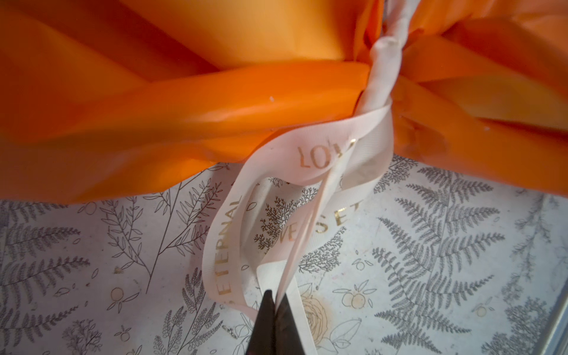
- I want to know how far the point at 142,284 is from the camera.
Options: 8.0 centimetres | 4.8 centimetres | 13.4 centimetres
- 13.4 centimetres
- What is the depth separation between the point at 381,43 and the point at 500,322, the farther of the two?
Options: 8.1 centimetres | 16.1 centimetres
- 8.1 centimetres
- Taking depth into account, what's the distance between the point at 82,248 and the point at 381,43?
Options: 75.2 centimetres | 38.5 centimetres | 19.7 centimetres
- 19.7 centimetres
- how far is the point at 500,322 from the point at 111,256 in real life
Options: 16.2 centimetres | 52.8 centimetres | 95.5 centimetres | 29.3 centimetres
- 29.3 centimetres
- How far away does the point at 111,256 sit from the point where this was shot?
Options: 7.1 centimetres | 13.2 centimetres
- 13.2 centimetres
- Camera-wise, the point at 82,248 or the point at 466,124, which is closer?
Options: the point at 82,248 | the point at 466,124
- the point at 466,124
